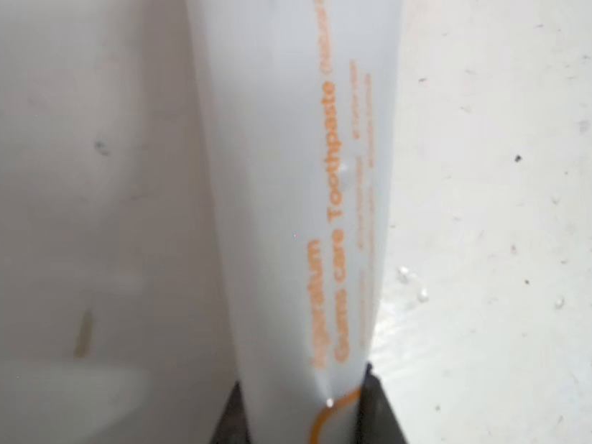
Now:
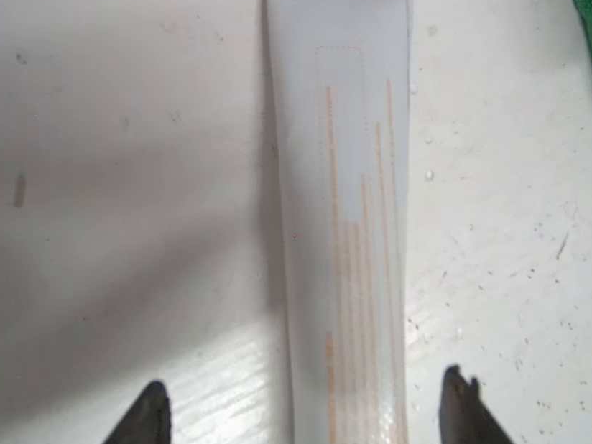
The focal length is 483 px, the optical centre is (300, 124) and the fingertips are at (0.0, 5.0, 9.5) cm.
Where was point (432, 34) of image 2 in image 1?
[583, 130]
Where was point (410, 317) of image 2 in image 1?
out of view
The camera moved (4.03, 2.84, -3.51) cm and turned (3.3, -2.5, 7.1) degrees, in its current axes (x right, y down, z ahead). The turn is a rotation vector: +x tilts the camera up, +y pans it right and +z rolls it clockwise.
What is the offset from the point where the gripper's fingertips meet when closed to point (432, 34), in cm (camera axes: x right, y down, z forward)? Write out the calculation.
Same point in image 1: (583, 130)
Lens distortion: small
Without the rotation = (583, 130) rotated by (-3.3, 2.5, -7.1) degrees = (612, 121)
Parallax in x = 612 - 432 = 180 px
Pixels from centre = 612 - 300 = 312 px
Depth = (focal length * move right - pixels from centre * move ahead) / parallax = (483 * 4.03 - 312 * (-3.51)) / 180 = (1946.49 - (-1095.12)) / 180 = 3041.61 / 180 = 16.9 cm
Right of the camera ≈ 4.6 cm
Down from the camera ≈ -3.0 cm
Offset = (right, down, depth) - fingertips = (4.6, -3.0, 16.9) - (0.0, 5.0, 9.5) = (4.6, -8.0, 7.4) cm
Between the fingers? no
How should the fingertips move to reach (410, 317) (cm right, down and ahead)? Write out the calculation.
Same point in image 1: out of view, so can't triangulate
Estimated depth ≈ 15.9 cm
Right of the camera ≈ 3.6 cm
Down from the camera ≈ 5.9 cm
Offset = (right, down, depth) - fingertips = (3.6, 5.9, 15.9) - (0.0, 5.0, 9.5) = (3.6, 0.9, 6.4) cm
Between the fingers? no
